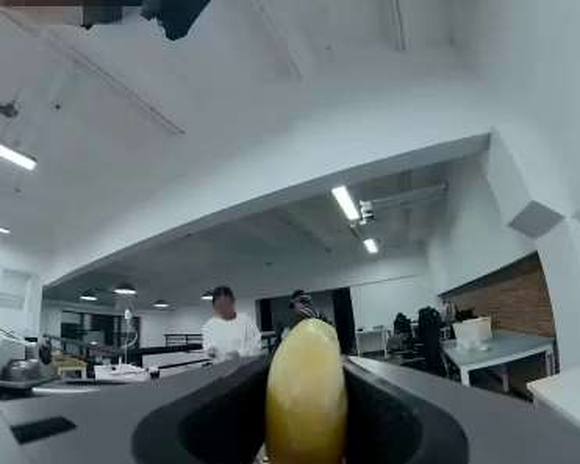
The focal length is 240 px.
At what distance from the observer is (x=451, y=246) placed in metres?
3.37

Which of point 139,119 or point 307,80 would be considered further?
point 139,119

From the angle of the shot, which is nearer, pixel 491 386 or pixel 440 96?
pixel 440 96

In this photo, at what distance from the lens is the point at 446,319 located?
3.67 m

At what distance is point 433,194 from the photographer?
10.257ft

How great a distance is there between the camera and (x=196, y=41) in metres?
1.68

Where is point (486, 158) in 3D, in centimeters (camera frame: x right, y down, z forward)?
(131.4, -51.2, 125.4)

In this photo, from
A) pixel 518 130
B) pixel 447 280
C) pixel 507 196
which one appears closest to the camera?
pixel 518 130

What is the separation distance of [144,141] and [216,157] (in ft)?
4.51

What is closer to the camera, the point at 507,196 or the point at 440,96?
the point at 507,196

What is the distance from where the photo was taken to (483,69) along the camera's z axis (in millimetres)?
1119

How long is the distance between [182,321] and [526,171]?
6991 millimetres

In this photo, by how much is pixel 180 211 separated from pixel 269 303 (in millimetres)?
4387

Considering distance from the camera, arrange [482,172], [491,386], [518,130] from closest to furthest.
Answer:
1. [518,130]
2. [482,172]
3. [491,386]

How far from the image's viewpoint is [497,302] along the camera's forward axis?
2077 millimetres

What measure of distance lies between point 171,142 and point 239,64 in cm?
126.2

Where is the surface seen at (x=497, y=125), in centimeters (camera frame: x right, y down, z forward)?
(121.0, -64.7, 103.3)

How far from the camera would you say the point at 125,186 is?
2865mm

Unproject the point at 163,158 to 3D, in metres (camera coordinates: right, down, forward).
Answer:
(-1.502, -0.871, 2.593)

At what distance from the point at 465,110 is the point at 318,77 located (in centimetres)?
123.4

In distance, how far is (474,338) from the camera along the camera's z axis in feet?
5.70

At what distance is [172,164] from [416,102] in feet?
7.91

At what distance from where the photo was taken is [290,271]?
20.786 ft
